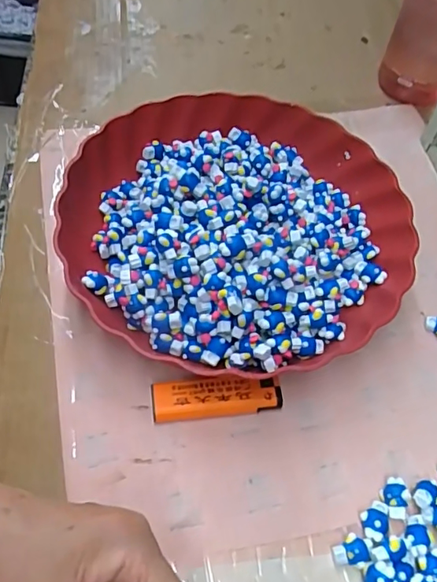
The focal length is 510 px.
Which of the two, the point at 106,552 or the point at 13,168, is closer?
the point at 106,552

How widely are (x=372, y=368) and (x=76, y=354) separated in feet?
0.657

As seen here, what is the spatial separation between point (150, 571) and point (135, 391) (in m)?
0.125

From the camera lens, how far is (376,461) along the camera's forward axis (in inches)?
12.25

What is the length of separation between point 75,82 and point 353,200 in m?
0.296

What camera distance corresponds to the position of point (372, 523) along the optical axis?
0.281 meters

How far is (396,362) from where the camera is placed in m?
0.353

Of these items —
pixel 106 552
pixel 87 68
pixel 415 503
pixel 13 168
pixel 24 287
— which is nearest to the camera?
pixel 106 552

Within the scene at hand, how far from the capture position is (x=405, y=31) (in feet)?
1.646

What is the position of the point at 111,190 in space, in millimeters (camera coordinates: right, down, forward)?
(-82, -76, 387)

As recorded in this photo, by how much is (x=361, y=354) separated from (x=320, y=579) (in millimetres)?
145

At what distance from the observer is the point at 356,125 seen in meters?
0.491

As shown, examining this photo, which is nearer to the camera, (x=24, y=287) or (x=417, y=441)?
(x=417, y=441)

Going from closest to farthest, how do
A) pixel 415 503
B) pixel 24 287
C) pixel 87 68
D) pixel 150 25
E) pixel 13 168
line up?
pixel 415 503, pixel 24 287, pixel 13 168, pixel 87 68, pixel 150 25

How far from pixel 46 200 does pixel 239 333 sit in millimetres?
202

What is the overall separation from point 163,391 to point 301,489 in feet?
0.332

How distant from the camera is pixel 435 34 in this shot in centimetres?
50.3

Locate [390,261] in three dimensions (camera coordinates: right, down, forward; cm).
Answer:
(12.4, -2.1, 36.6)

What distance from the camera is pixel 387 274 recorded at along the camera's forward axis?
35.9cm

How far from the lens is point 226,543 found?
0.917 ft

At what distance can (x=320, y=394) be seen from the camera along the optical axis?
332 mm

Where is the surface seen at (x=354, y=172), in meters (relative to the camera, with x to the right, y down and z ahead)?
(0.111, -0.097, 0.415)
